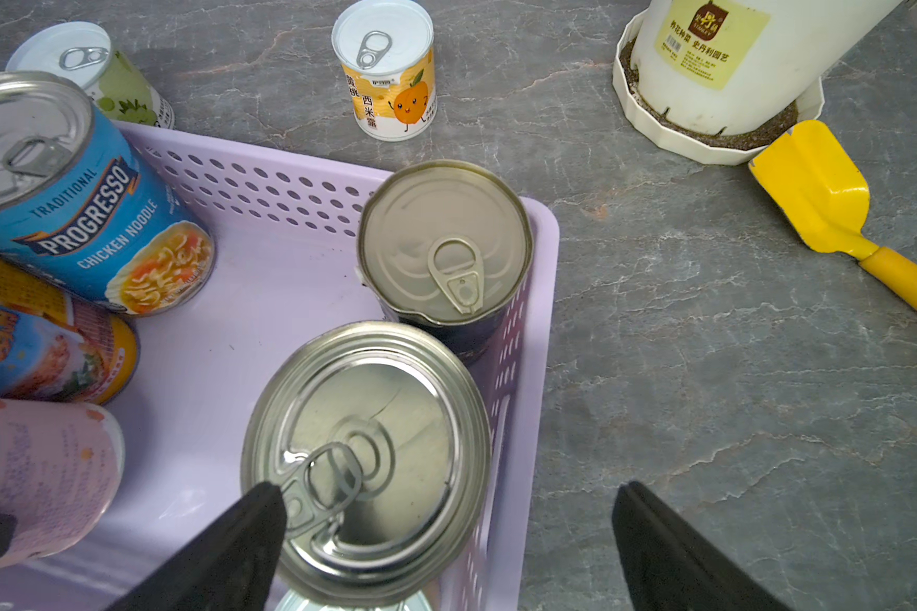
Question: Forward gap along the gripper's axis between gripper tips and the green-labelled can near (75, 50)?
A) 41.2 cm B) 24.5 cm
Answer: B) 24.5 cm

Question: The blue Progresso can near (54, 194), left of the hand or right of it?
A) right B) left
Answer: B) left

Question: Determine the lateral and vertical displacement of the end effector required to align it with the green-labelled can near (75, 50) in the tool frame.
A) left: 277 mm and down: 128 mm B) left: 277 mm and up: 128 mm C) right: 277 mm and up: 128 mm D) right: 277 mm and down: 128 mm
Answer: B) left: 277 mm and up: 128 mm

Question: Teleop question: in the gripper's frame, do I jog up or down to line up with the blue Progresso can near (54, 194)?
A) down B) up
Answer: B) up

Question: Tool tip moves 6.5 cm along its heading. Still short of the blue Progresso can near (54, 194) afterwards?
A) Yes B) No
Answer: A) Yes

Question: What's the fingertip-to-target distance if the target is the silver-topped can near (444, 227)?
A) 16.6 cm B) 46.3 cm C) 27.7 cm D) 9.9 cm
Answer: D) 9.9 cm

